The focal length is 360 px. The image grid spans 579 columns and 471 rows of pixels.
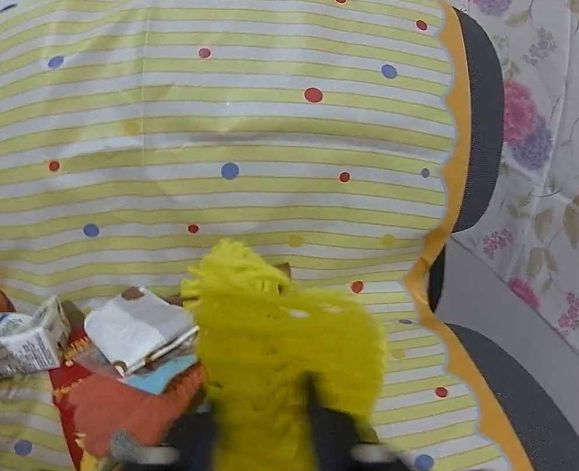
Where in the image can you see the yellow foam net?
(284, 375)

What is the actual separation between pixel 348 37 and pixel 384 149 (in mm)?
110

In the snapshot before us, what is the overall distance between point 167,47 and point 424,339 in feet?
1.170

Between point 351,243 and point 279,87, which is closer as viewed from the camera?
point 279,87

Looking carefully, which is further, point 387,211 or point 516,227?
point 516,227

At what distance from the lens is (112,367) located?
224 mm

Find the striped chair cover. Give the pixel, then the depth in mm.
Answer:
[190,142], 282 mm

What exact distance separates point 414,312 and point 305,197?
181 mm

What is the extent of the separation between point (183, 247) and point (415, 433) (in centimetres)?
25.4

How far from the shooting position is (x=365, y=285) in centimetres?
38.8

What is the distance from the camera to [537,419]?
223mm

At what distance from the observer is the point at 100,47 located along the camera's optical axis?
0.244 meters

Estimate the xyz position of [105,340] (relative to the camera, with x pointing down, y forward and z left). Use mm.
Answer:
(79, 247, 147)

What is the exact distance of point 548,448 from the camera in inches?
7.66

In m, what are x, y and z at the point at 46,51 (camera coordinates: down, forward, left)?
(-0.177, 0.231, 0.204)

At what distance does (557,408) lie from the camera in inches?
9.08

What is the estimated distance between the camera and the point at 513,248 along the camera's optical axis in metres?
0.514

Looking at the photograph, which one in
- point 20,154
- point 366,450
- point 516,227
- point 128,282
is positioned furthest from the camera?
point 516,227

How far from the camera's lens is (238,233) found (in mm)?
322
